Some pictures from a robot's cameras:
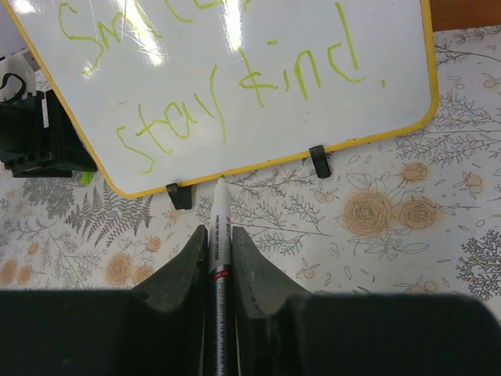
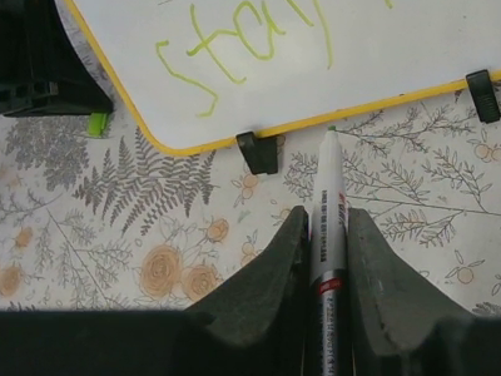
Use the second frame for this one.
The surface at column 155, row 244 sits 441 millimeters from the camera.
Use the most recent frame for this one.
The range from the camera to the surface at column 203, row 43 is 355 millimeters.
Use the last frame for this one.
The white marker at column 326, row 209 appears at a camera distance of 133 millimeters.
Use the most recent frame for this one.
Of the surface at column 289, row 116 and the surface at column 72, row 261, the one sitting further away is the surface at column 72, row 261.
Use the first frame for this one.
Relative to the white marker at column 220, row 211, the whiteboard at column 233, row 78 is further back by 161 millimeters.
